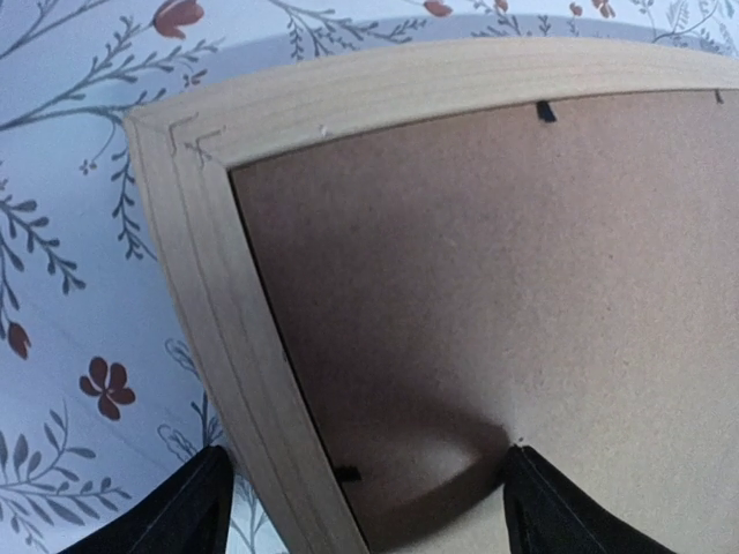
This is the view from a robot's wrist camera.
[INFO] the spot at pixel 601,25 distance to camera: 13 cm
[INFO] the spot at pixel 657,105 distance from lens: 11 cm
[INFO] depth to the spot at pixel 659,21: 14 cm
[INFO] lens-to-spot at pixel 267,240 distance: 8 cm
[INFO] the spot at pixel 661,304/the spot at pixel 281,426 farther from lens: the spot at pixel 661,304
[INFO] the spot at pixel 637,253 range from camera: 11 cm
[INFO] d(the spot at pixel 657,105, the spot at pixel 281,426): 16 cm
